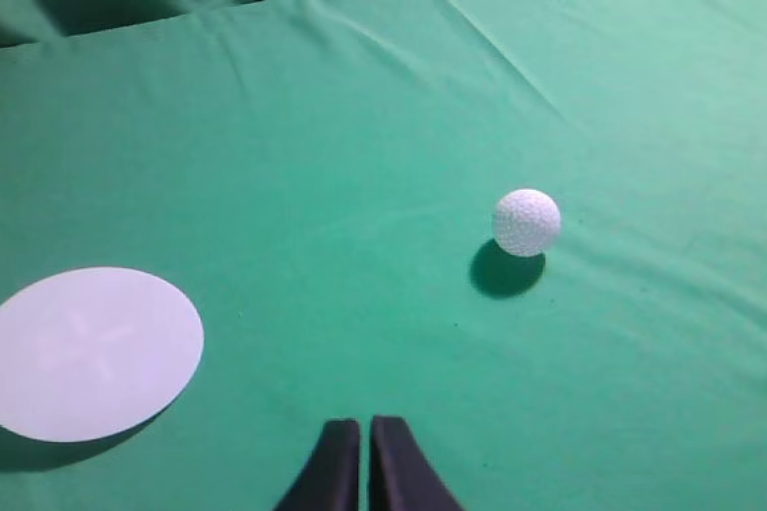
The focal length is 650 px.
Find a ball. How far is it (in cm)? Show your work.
Location: (528, 219)
Edges: (527, 189), (527, 256)
Size in pixels = 256 − 189 = 67 px
Real size ≈ 3.9 cm
Depth = focal length × real size / size in pixels = 650 × 3.9 / 67 = 37.8 cm
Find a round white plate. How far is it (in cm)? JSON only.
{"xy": [92, 348], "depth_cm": 35.7}
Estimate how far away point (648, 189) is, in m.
0.440
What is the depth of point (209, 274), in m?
0.403
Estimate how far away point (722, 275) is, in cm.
38.4
